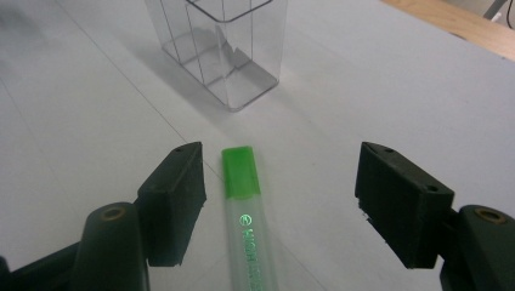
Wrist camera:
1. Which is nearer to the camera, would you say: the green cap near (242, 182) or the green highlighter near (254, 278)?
green highlighter
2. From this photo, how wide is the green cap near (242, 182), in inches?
0.8
